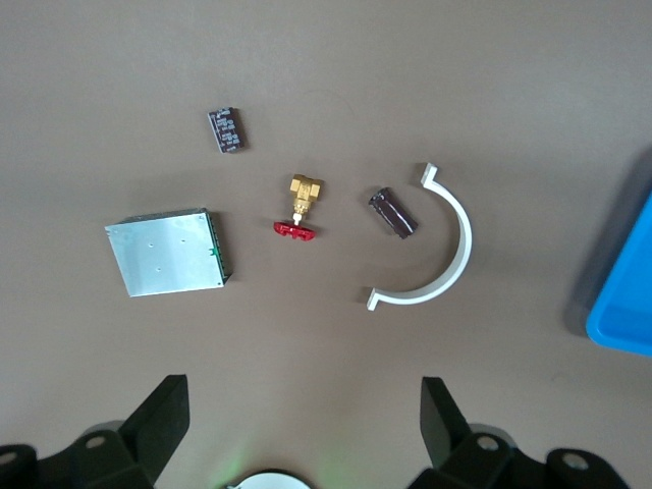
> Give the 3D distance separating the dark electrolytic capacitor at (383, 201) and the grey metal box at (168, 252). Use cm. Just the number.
27.1
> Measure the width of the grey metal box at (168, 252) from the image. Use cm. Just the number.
13.5
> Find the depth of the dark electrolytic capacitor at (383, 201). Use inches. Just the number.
18.4
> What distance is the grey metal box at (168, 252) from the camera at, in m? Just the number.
0.488
